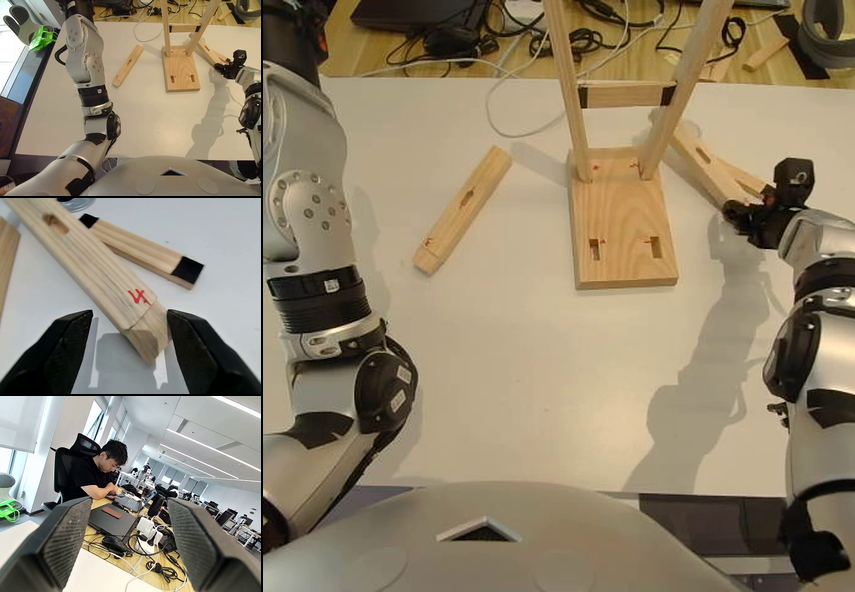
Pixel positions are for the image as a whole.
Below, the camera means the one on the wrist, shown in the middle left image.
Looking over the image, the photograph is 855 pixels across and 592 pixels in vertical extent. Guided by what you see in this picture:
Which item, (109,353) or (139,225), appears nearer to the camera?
(109,353)

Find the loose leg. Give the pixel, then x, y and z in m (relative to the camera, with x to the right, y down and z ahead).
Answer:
(87, 267), at (-0.036, -0.024, 0.111)

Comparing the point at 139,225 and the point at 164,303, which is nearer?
the point at 164,303

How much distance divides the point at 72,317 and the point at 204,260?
4.86 inches

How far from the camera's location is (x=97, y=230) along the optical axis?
143 mm

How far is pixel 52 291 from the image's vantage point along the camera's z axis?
0.123 meters

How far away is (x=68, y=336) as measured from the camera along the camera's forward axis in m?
0.065

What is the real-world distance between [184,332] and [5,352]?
13.7 centimetres

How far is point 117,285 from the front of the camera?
0.341 feet

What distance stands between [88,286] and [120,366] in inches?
2.56

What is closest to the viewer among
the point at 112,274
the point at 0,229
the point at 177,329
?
the point at 177,329

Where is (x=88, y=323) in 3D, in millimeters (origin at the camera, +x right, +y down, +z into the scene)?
(-30, 20, 93)

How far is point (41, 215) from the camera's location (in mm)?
133

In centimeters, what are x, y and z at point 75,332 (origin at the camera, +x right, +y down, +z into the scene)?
(-3.2, 2.1, 7.4)

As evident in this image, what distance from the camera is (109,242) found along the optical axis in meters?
0.136

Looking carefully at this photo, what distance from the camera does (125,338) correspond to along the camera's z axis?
0.101 metres

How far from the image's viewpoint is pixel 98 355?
97mm

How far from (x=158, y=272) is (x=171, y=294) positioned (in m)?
0.024
